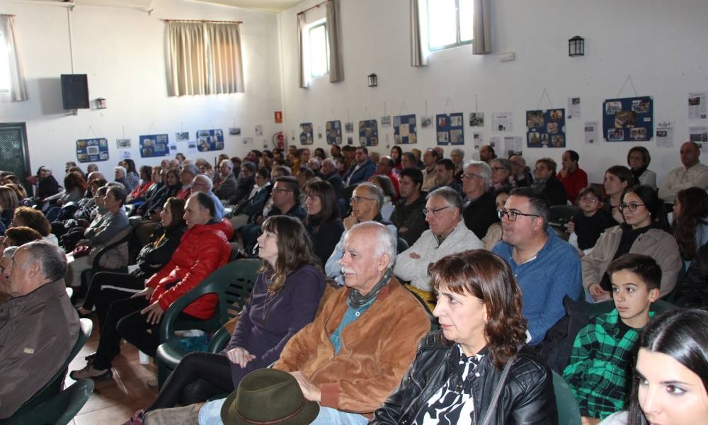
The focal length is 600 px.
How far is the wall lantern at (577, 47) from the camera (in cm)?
734.8
